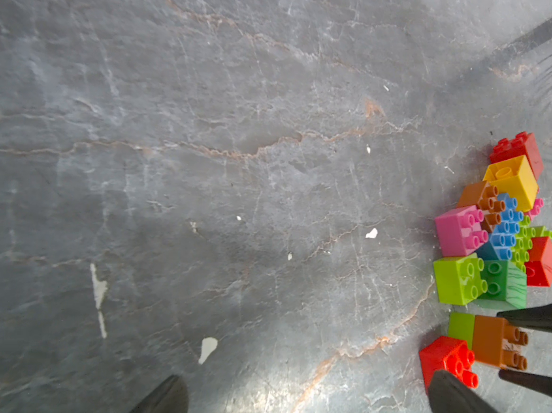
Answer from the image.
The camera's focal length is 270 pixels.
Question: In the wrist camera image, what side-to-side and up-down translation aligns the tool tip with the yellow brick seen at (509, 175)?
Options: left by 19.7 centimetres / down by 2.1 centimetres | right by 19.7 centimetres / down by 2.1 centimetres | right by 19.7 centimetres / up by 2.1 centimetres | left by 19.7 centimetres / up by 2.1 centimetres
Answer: right by 19.7 centimetres / up by 2.1 centimetres

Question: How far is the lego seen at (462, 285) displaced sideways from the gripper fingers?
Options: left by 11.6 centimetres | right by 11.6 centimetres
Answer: right by 11.6 centimetres

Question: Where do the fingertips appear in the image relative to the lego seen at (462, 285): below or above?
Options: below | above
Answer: below

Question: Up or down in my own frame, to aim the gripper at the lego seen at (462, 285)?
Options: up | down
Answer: down

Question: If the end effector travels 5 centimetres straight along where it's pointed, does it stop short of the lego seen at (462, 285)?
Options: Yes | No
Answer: Yes

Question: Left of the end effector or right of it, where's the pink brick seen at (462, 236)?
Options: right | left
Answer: right

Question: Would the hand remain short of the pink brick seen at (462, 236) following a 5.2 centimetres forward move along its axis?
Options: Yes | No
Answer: Yes

